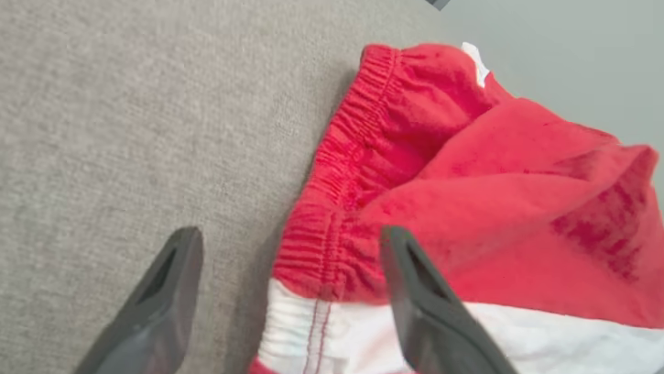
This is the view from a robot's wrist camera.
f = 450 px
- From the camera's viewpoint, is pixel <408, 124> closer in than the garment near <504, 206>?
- no
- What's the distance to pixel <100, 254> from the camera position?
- 12.6 centimeters
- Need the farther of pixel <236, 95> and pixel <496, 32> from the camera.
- pixel <496, 32>
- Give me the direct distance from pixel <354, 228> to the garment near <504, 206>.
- 6.2 centimeters
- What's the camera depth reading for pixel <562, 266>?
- 22.5 centimeters
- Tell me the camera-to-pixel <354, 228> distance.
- 13.0 centimeters
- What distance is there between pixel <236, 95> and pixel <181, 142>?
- 3.9 centimeters
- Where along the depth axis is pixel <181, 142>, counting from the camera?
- 16.0 centimeters
